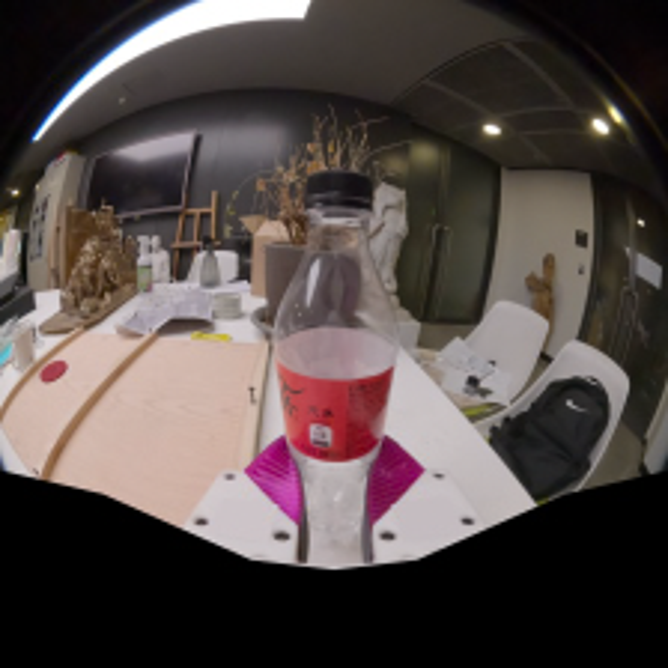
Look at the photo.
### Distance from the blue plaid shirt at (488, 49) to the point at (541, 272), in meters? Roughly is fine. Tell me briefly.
I don't see a blue plaid shirt.

### Estimate the camera's range to the point at (463, 377). In meters, please. Roughly is fine. Tell me briefly.
Depth: 1.0 m.

### Does the photo show a pale table?
yes

